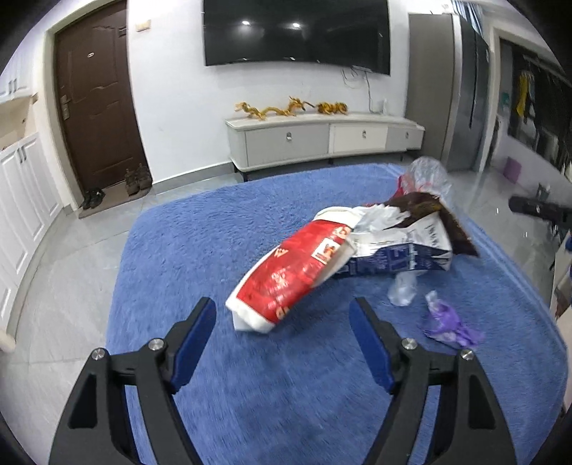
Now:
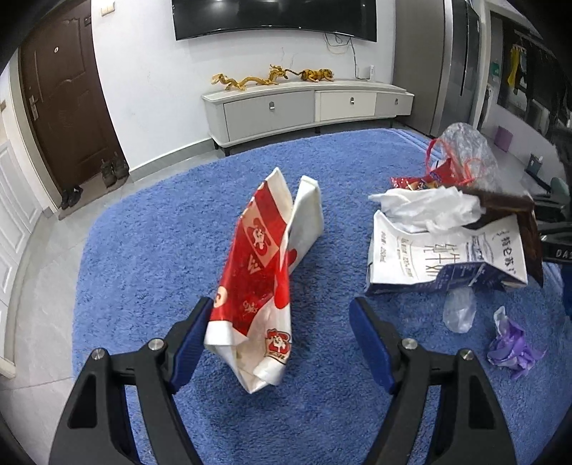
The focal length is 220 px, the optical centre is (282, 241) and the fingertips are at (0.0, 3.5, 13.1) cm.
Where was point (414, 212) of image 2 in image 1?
[365, 223]
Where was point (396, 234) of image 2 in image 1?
[349, 235]
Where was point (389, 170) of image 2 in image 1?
[367, 198]
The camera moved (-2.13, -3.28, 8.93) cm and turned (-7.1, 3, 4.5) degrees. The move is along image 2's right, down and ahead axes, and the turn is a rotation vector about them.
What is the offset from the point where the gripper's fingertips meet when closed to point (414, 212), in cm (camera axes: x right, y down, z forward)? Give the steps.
In image 1: (365, 223)
Lens distortion: too large to triangulate
Estimated depth ≈ 14.1 cm
Right of the camera ≈ 9.8 cm
Down from the camera ≈ -2.1 cm
From the fingertips = (right, down, depth) - fingertips = (9.8, -2.1, 14.1) - (0.0, 3.5, 13.1) = (9.8, -5.6, 1.0) cm
Would closing now pinch that exact spot? no
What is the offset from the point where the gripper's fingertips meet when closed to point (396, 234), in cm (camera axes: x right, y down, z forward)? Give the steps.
In image 1: (349, 235)
Lens distortion: too large to triangulate
Estimated depth ≈ 13.7 cm
Right of the camera ≈ 7.8 cm
Down from the camera ≈ -0.5 cm
From the fingertips = (right, down, depth) - fingertips = (7.8, -0.5, 13.7) - (0.0, 3.5, 13.1) = (7.8, -4.0, 0.6) cm
Would closing now pinch that exact spot? no
